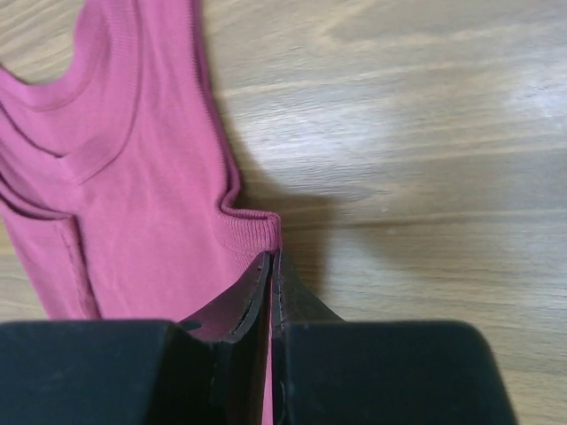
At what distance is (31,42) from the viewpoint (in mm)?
245

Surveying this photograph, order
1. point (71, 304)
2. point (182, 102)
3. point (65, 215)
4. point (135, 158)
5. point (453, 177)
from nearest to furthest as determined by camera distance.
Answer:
point (453, 177) → point (182, 102) → point (135, 158) → point (65, 215) → point (71, 304)

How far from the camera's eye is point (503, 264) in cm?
14.7

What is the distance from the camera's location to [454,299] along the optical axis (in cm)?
16.0

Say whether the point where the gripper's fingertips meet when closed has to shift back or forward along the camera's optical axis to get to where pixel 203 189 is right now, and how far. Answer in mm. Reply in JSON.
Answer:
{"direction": "forward", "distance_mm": 35}

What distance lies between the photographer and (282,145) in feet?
0.59

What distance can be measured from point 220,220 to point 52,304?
222 millimetres

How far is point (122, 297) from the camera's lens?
0.26 meters

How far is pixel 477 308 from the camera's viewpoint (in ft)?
0.51

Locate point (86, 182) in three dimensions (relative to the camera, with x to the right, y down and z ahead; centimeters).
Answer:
(-12.7, -2.0, 22.1)

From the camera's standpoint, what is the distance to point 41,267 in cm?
29.7

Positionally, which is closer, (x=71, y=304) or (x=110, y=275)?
(x=110, y=275)

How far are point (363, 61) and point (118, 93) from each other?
133 mm

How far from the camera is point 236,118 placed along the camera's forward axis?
0.612 ft

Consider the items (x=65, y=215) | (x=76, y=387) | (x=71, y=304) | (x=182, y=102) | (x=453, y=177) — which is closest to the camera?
(x=76, y=387)

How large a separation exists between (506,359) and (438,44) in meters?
0.14

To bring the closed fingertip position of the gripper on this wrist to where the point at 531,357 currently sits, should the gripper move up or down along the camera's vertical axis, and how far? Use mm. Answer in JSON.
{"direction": "down", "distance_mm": 43}

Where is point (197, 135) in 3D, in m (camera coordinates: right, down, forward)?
(-0.045, -0.041, 0.178)

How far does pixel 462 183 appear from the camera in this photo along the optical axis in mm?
147

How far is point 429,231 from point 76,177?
211 millimetres

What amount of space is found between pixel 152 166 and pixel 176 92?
0.04 metres

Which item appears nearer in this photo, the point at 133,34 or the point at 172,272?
the point at 133,34

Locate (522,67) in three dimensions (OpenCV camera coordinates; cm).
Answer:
(8.8, -5.5, 12.8)

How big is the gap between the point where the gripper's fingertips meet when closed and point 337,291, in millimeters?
53

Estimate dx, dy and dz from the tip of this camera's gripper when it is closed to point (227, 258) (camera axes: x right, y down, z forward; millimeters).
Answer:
(-27, 6, 48)

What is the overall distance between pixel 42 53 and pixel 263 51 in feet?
0.58

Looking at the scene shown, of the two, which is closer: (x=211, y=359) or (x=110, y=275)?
(x=211, y=359)
